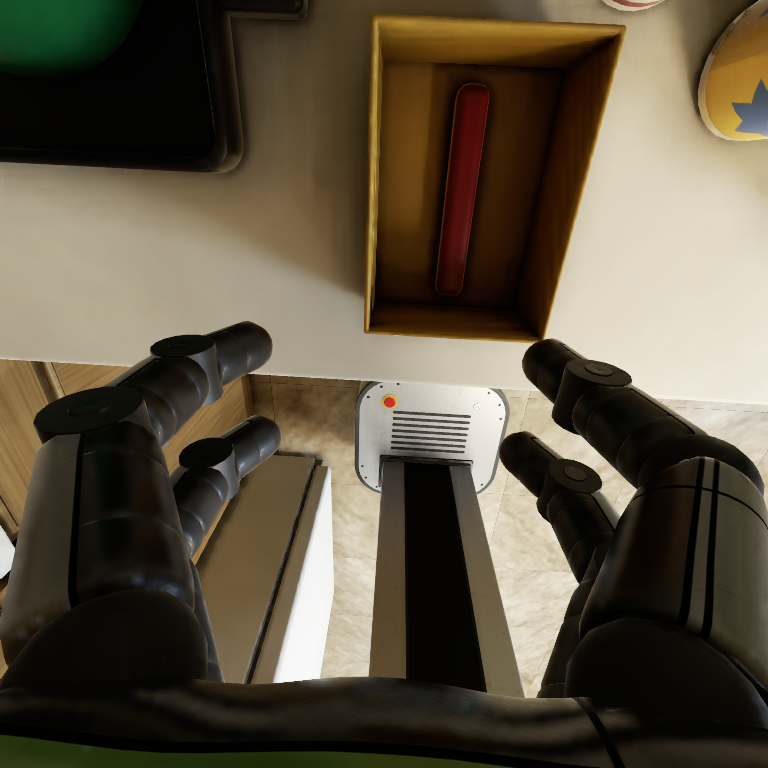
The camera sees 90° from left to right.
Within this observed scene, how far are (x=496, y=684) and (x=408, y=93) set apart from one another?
85.8 centimetres

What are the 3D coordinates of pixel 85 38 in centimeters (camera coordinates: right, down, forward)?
(-15.8, -18.3, 20.1)

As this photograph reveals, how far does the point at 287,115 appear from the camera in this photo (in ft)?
0.84

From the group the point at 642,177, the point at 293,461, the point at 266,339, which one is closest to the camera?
the point at 266,339

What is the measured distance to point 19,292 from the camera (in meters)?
0.32

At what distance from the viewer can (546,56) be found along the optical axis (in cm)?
21.6

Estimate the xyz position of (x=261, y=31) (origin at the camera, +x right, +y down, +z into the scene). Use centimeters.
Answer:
(-7.6, -21.9, 23.6)

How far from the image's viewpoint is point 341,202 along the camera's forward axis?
0.28 m

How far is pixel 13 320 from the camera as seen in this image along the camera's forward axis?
336 millimetres

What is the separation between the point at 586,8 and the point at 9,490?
0.83 m

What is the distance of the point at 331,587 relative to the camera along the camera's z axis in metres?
1.72

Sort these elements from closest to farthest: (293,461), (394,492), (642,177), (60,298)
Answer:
(642,177)
(60,298)
(394,492)
(293,461)

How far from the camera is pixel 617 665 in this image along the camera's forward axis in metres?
0.04

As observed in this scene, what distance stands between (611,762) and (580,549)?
81 millimetres

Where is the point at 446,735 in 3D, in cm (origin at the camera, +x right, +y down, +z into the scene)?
(0.5, 2.6, 2.8)

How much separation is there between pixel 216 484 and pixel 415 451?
1106 mm

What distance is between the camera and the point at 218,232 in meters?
0.29

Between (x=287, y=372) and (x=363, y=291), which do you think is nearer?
(x=363, y=291)

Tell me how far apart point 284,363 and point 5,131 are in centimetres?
23.7

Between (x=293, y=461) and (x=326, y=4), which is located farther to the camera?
(x=293, y=461)

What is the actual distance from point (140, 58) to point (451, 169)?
0.656 feet

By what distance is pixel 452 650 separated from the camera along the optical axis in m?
0.72

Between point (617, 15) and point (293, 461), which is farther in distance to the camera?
point (293, 461)
